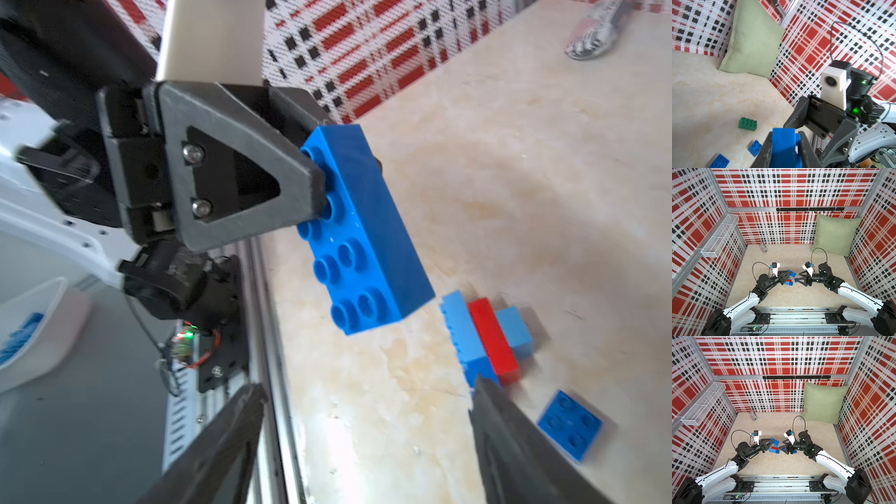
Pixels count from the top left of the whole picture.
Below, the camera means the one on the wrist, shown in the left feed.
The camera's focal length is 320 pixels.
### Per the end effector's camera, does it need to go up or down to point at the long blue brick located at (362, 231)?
up

